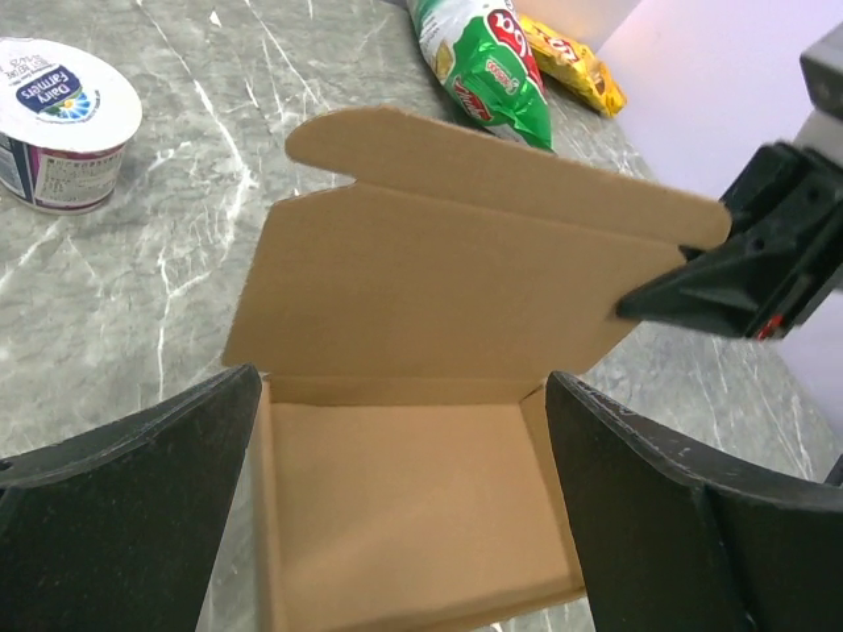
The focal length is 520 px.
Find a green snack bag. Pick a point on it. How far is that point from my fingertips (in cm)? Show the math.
Where the fingertips would meet: pixel (399, 380), depth ≈ 14.9 cm
Green snack bag: pixel (472, 40), depth ≈ 47.3 cm
Forward = object depth − fingertip depth = 47.3 − 14.9 = 32.4 cm
Right of the fingertips ≈ 5.4 cm
Down from the fingertips ≈ -27.6 cm
Total distance = √(forward² + right² + down²) = √(32.4² + 5.4² + (-27.6)²) = 42.9 cm
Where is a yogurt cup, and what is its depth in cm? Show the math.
Location: (71, 112)
Opposite edges: (71, 48), (71, 213)
Span in pixels = 213 − 48 = 165 px
Actual span ≈ 8.4 cm
Distance from the camera = focal length × actual span ÷ span in pixels = 520 × 8.4 ÷ 165 = 26.5 cm
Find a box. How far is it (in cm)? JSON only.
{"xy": [416, 295], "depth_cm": 23.9}
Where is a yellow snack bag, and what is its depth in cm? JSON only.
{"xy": [563, 58], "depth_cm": 66.7}
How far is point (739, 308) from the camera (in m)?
0.301
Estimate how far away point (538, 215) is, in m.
0.221
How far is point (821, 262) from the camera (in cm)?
27.2
